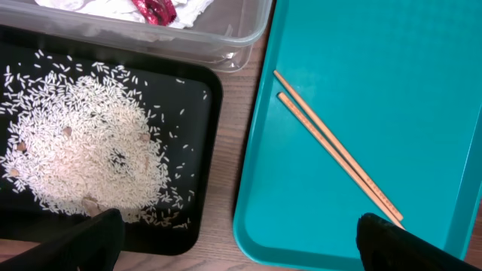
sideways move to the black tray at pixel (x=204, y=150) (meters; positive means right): -0.041
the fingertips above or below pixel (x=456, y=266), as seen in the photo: above
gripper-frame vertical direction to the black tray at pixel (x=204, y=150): down
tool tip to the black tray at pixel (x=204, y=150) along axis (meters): 0.168
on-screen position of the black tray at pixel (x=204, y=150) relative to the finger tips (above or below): above
